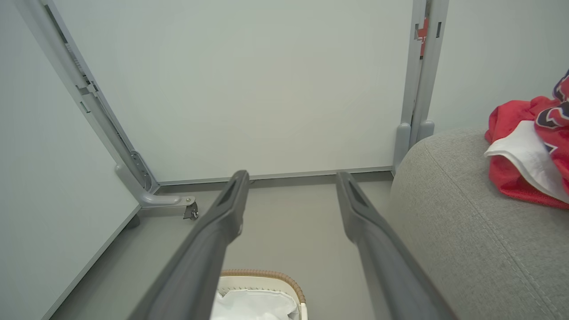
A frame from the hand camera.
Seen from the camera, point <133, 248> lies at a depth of 74.5 cm.
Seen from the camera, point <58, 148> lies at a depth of 55.4 cm.
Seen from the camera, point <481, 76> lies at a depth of 57.0 cm.
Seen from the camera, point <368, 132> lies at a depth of 69.5 cm.
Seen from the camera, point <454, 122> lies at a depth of 64.5 cm.
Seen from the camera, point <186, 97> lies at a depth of 69.6 cm.
